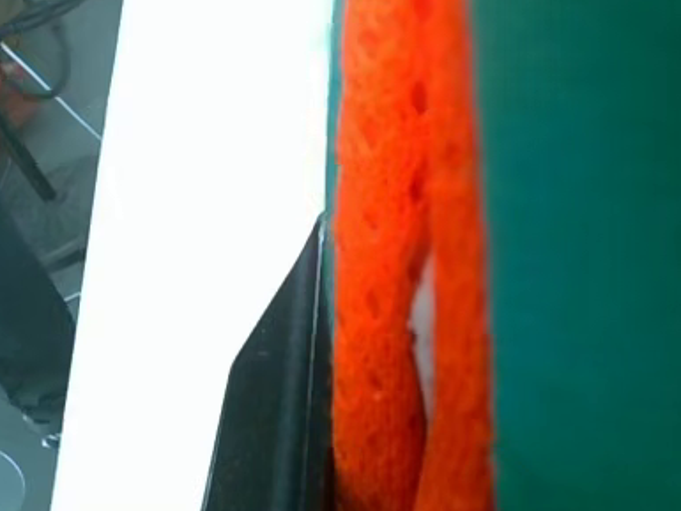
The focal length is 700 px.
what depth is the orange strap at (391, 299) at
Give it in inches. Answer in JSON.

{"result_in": 2.4}

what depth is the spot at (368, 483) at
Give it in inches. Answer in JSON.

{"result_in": 2.5}

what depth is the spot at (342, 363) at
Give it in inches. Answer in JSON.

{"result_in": 2.5}

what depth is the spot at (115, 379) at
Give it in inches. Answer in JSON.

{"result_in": 12.7}

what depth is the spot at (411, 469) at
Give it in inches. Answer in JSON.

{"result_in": 2.5}

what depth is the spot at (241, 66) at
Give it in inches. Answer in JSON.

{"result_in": 17.6}

